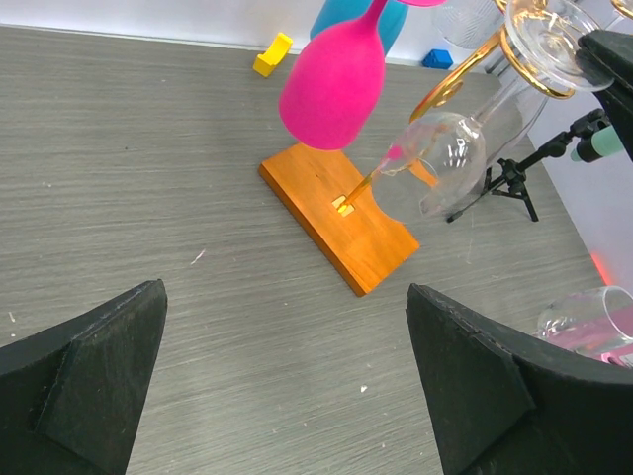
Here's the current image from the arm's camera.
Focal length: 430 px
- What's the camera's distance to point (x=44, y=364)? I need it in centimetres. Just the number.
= 7.5
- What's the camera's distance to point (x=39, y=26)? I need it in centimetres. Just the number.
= 52.4
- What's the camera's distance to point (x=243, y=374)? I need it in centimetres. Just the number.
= 44.5
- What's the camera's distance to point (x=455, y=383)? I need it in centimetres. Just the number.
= 10.7
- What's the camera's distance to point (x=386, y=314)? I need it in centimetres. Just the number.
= 54.8
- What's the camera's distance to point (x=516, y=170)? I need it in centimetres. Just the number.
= 66.0
